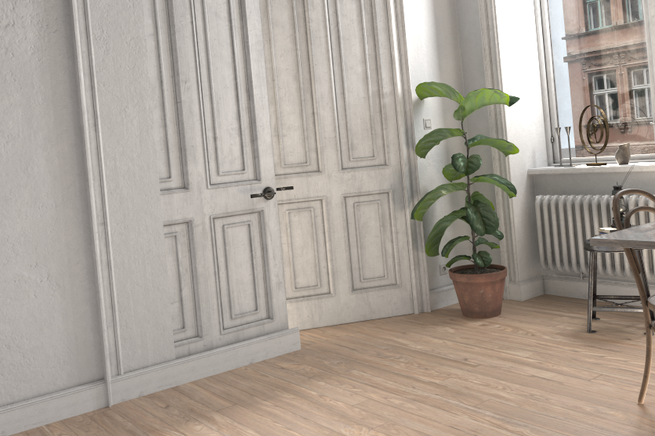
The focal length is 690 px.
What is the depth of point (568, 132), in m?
4.946
